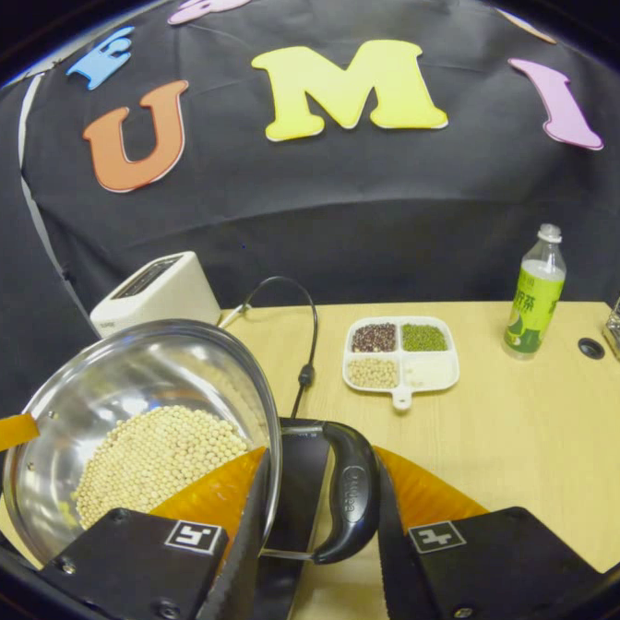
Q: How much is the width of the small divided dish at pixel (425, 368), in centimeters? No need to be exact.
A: Around 16 cm, I'd say.
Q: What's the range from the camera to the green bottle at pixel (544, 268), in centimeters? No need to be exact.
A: 28 cm, roughly.
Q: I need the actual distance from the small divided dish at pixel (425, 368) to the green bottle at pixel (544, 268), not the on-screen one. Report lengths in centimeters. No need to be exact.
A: Roughly 22 cm.
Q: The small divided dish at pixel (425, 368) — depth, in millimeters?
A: I'd say 378 mm.
